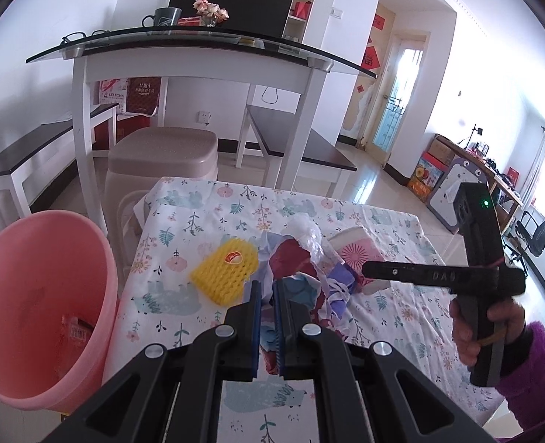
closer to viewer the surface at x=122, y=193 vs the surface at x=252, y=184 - the surface at x=122, y=193
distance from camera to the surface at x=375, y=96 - 2.6 m
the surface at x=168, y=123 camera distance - 1.5 m
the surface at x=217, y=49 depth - 0.4 m
